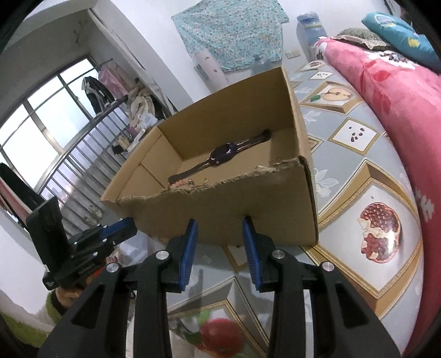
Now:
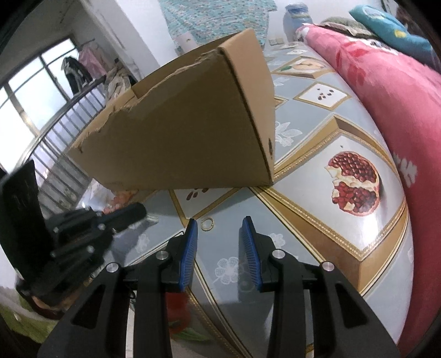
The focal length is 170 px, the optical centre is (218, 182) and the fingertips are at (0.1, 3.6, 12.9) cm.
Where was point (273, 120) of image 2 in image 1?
[313, 168]
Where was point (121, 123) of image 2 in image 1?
[176, 199]
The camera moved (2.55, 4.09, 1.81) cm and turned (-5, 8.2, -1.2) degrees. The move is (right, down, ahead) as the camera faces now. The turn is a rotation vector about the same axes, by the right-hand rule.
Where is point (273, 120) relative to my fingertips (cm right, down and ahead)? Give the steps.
Match in image 1: (313, 168)
Lens distortion: too large to triangulate
Depth by eye: about 17.8 cm
Right of the camera: about 6.3 cm
Down from the camera: about -7.1 cm
Offset = (right, down, depth) - fingertips = (6.3, -7.1, 17.8) - (0.1, 3.6, 12.9) = (6.2, -10.7, 4.9) cm
Between the fingers? no
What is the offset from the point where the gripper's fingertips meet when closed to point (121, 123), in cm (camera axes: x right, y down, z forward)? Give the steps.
Match in image 1: (176, 199)
Lens distortion: too large to triangulate
Depth by eye: about 11.2 cm
Right of the camera: about -7.7 cm
Down from the camera: about -4.6 cm
Offset = (right, down, depth) - fingertips = (-7.7, -4.6, 11.2) - (0.1, 3.6, 12.9) = (-7.8, -8.2, -1.7) cm
Between the fingers? no
